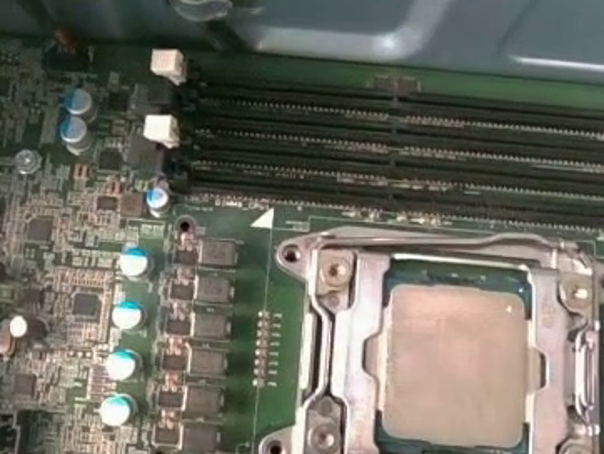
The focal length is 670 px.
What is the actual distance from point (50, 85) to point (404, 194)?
113 mm

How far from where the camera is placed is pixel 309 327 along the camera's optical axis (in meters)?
0.187

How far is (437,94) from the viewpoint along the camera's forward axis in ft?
0.678

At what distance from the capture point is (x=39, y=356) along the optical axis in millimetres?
183

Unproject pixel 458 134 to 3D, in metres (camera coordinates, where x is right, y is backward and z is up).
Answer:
(0.047, -0.204, 0.028)

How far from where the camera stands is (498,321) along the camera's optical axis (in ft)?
0.615

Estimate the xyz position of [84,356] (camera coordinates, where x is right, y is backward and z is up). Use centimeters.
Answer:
(-6.2, -18.4, -3.7)

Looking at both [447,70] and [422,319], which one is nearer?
[422,319]

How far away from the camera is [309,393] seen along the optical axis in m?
0.184

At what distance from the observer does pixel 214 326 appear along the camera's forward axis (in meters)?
0.183

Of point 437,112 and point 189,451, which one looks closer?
point 189,451

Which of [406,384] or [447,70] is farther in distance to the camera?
[447,70]

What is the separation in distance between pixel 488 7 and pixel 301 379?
0.112 m

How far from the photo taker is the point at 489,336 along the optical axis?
0.611 feet

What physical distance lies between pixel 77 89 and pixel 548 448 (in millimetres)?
172

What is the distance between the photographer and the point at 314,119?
0.660ft

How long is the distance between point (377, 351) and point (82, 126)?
4.20 inches

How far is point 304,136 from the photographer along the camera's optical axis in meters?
0.201

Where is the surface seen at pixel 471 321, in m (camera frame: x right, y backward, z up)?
(0.047, -0.187, -0.026)

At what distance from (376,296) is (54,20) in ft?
0.410

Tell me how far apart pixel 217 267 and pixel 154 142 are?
0.130 ft
